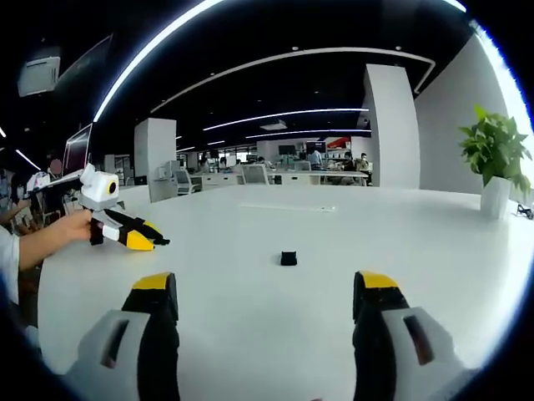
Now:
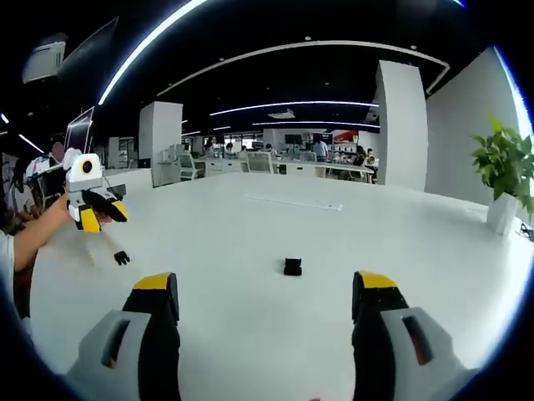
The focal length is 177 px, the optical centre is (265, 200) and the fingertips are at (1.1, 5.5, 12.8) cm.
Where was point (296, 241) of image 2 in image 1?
[292, 240]
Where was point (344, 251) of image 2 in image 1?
[340, 250]
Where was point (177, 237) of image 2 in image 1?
[179, 243]
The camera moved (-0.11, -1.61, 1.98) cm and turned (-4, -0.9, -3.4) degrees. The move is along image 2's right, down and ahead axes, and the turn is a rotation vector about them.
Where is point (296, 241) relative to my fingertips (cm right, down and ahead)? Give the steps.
Same point in image 1: (292, 240)
Lens distortion: too large to triangulate
Depth: about 28.8 cm
Right of the camera: about 5.1 cm
Down from the camera: about 7.0 cm
From the fingertips = (right, down, depth) - fingertips = (5.1, 7.0, 28.8) - (1.1, 5.5, 12.8) = (4.0, 1.5, 16.0) cm
Is that point where the fingertips would close? no
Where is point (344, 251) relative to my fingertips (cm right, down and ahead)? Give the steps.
Same point in image 1: (340, 250)
Lens distortion: too large to triangulate
Depth: about 25.3 cm
Right of the camera: about 12.4 cm
Down from the camera: about 8.1 cm
From the fingertips = (right, down, depth) - fingertips = (12.4, 8.1, 25.3) - (1.1, 5.5, 12.8) = (11.3, 2.6, 12.5) cm
Is that point where the fingertips would close? no
